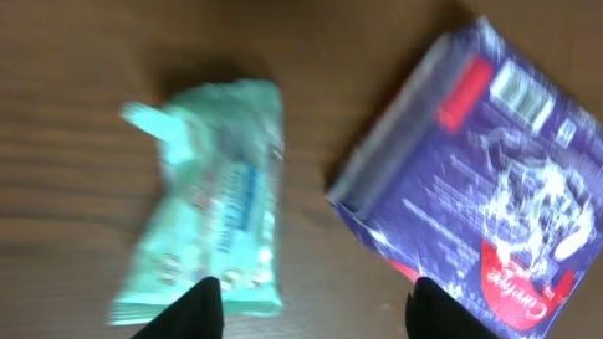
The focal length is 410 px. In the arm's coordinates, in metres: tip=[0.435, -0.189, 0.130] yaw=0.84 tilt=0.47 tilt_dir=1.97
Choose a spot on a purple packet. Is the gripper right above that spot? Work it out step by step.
Purple packet: pixel (489, 180)
Going straight down, the gripper lands at: (265, 218)
Error right in the image ≈ 0.100 m
Error up in the image ≈ 0.021 m
Image right, in the arm's axes = (cos(yaw), sin(yaw)) = (cos(0.84), sin(0.84)) = (0.667, 0.745)
Image up, in the arm's axes = (-sin(yaw), cos(yaw)) = (-0.745, 0.667)
Move = error right × image right + error up × image up = 0.100 × (0.667, 0.745) + 0.021 × (-0.745, 0.667) = (0.051, 0.089) m
New position = tip + move = (0.435, -0.189) + (0.051, 0.089) = (0.486, -0.100) m
Length of the move = √(0.051² + 0.089²) = 0.103 m
Lined up (within 0.02 m)? 0.103 ≥ 0.02, so no
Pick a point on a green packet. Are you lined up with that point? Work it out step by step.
Green packet: pixel (209, 237)
Going straight down, the gripper lands at: (265, 218)
Error right in the image ≈ -0.027 m
Error up in the image ≈ -0.008 m
Image right, in the arm's axes = (cos(yaw), sin(yaw)) = (cos(0.84), sin(0.84)) = (0.667, 0.745)
Image up, in the arm's axes = (-sin(yaw), cos(yaw)) = (-0.745, 0.667)
Move = error right × image right + error up × image up = -0.027 × (0.667, 0.745) + (-0.008) × (-0.745, 0.667) = (-0.012, -0.025) m
New position = tip + move = (0.435, -0.189) + (-0.012, -0.025) = (0.423, -0.214) m
Length of the move = √((-0.012)² + (-0.025)²) = 0.028 m
Lined up (within 0.02 m)? 0.028 ≥ 0.02, so no
